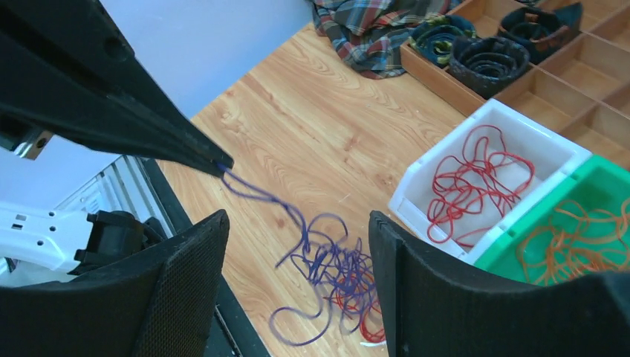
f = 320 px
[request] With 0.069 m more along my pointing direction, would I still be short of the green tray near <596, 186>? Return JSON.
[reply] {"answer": true}
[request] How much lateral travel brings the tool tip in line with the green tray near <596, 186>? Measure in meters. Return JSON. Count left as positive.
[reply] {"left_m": -0.304}
